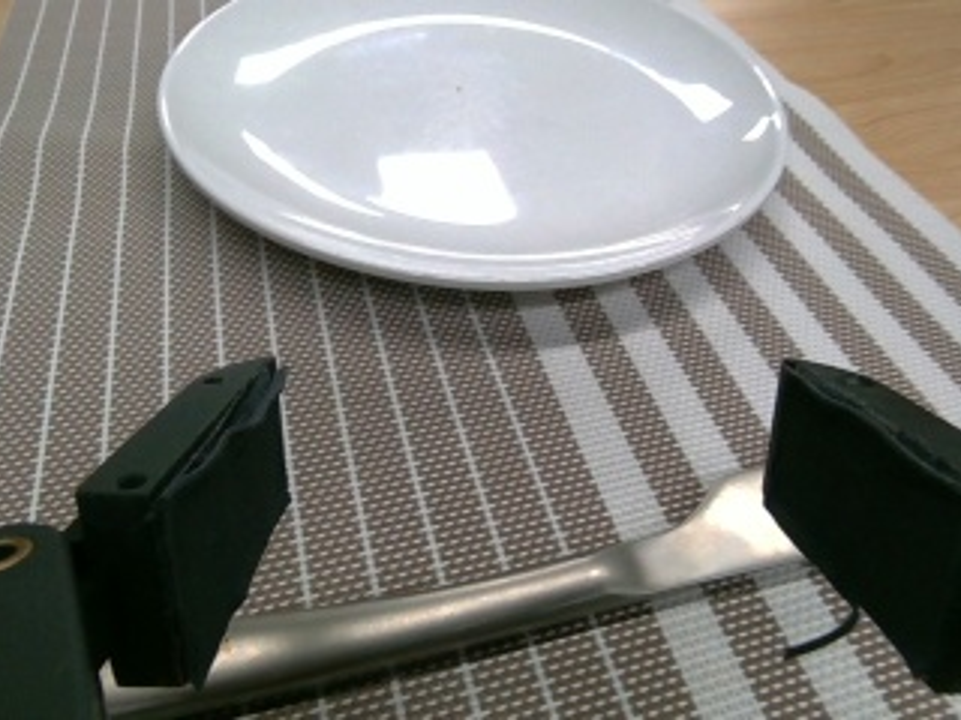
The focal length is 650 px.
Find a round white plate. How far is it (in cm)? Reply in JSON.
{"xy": [466, 142], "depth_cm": 21.5}
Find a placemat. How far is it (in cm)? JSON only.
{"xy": [518, 424], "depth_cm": 15.1}
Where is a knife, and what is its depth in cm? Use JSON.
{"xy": [289, 649], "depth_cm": 11.3}
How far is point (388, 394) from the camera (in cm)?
15.4
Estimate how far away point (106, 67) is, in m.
0.242
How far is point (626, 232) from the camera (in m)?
0.183
